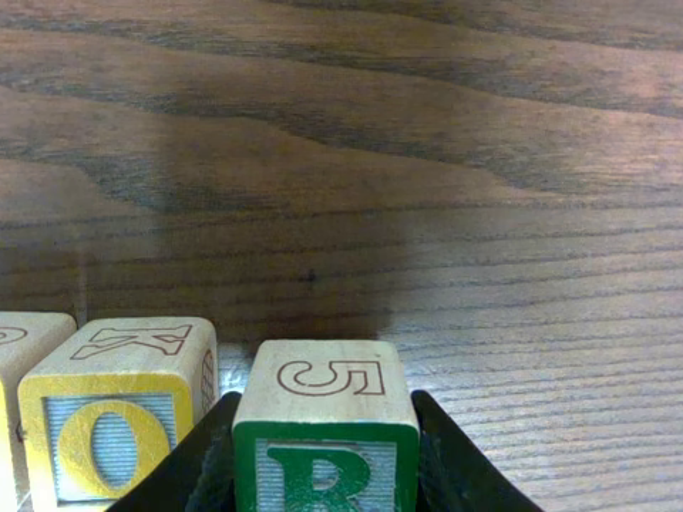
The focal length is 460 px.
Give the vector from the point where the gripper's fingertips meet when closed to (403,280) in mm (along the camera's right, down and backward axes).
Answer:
(21, -28, -18)

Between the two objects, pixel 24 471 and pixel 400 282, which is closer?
pixel 24 471

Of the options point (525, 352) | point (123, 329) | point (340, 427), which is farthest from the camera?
point (525, 352)

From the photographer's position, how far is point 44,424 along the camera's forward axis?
0.08 meters

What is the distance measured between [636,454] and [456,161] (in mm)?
98

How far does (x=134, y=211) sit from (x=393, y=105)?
0.206ft

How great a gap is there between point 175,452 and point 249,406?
0.56 inches

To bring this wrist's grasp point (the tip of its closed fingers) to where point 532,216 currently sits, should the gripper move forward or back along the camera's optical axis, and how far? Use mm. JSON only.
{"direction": "forward", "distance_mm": 19}

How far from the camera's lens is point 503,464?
0.13m

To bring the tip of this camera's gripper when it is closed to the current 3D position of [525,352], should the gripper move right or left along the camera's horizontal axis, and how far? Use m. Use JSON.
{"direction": "right", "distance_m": 0.053}

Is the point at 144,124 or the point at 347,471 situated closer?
the point at 347,471

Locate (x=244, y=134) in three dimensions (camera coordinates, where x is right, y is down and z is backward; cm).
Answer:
(-2.2, -2.7, -10.1)

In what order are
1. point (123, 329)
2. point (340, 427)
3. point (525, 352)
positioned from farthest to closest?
1. point (525, 352)
2. point (123, 329)
3. point (340, 427)

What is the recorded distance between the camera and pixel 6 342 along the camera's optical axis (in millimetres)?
86

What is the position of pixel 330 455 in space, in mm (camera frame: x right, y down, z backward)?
(-2, 32, -74)

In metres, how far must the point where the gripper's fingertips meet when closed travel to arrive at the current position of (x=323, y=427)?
0.02

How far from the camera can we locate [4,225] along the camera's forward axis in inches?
3.87

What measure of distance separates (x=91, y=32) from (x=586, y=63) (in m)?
0.11

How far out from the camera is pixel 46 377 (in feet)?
0.25

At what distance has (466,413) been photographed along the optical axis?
0.401 ft

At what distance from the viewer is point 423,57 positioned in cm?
10.3

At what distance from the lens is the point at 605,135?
11.3 cm

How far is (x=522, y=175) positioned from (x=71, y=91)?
103mm

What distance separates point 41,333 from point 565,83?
127 millimetres

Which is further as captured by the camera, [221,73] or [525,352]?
[525,352]

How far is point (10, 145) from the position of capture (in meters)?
0.10

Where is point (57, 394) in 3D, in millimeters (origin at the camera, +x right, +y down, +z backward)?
(-49, 24, -77)
